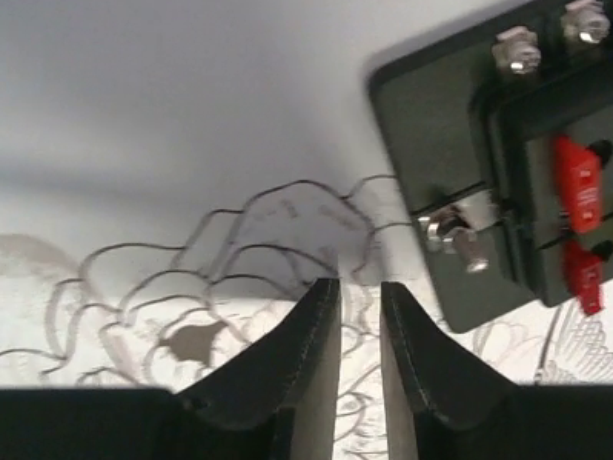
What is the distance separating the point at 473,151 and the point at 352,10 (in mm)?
42

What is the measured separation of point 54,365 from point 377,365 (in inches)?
3.36

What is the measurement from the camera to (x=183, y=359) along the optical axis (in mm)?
156

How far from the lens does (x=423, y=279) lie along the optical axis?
159 mm

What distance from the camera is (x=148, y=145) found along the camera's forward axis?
0.12 m

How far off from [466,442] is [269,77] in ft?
0.29

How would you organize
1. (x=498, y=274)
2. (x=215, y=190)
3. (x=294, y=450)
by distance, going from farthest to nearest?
(x=498, y=274) > (x=215, y=190) > (x=294, y=450)

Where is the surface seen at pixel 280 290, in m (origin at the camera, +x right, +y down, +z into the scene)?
(-0.006, 0.015, 0.149)

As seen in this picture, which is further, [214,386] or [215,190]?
[215,190]

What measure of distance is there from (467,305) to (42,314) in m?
0.10

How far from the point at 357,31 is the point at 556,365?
145 mm

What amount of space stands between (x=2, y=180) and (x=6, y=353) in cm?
4.6

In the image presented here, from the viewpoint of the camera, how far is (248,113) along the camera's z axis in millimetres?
119

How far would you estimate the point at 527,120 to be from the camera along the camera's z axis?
0.376 ft

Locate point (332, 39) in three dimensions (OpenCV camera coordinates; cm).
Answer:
(0.5, -3.6, 11.3)

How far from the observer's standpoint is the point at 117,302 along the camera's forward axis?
0.459 feet

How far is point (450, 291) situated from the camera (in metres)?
0.16

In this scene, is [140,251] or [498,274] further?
[498,274]

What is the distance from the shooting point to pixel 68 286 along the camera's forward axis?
134 millimetres

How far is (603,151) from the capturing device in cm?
12.1

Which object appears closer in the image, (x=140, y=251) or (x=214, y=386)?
(x=214, y=386)

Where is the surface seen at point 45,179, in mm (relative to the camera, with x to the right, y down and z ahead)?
(-49, -10, 118)

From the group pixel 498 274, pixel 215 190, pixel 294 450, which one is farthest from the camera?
pixel 498 274
